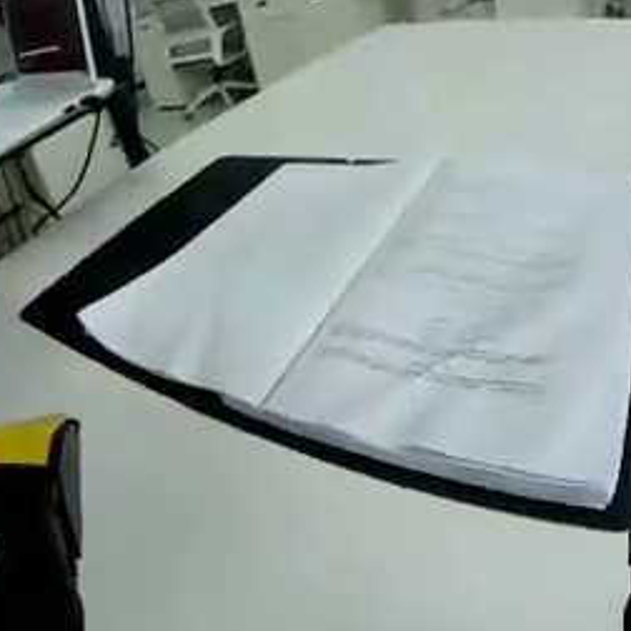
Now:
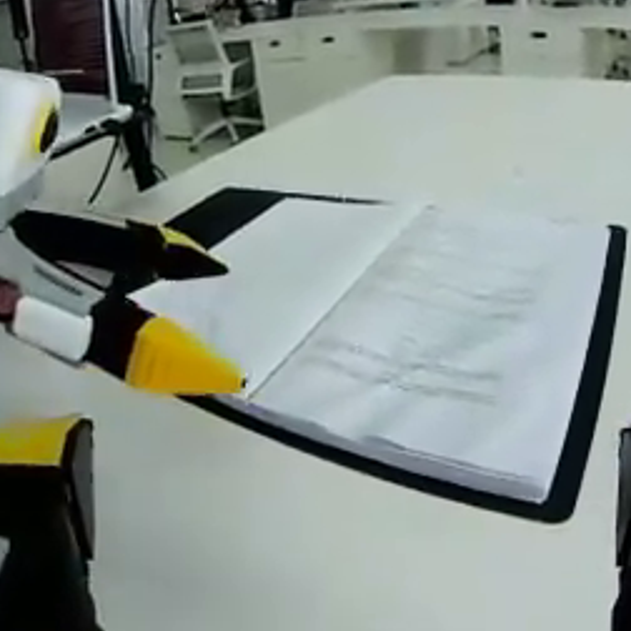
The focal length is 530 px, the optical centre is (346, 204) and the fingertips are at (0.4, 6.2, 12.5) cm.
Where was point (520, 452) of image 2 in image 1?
[583, 453]
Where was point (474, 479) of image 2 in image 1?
[529, 487]
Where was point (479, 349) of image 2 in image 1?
[523, 327]
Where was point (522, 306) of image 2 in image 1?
[563, 272]
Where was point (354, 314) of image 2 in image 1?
[374, 293]
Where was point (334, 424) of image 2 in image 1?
[364, 430]
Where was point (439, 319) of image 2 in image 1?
[472, 293]
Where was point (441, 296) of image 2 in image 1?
[472, 266]
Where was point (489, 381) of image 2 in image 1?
[539, 366]
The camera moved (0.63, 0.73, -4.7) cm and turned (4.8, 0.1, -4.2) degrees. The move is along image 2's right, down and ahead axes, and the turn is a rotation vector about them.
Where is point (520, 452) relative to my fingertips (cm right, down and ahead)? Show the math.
Match in image 1: (583, 453)
Lens distortion: too large to triangulate
Estimated depth ~ 23.8 cm
Right of the camera ~ 8.8 cm
Down from the camera ~ 12.6 cm
From the fingertips = (right, down, depth) - fingertips = (8.8, 12.6, 23.8) - (0.4, 6.2, 12.5) = (8.4, 6.4, 11.3) cm
Between the fingers? no
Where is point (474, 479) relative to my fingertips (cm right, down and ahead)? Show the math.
Match in image 1: (529, 487)
Lens distortion: too large to triangulate
Estimated depth ~ 23.4 cm
Right of the camera ~ 6.4 cm
Down from the camera ~ 13.8 cm
From the fingertips = (right, down, depth) - fingertips = (6.4, 13.8, 23.4) - (0.4, 6.2, 12.5) = (6.0, 7.6, 10.9) cm
Between the fingers? no
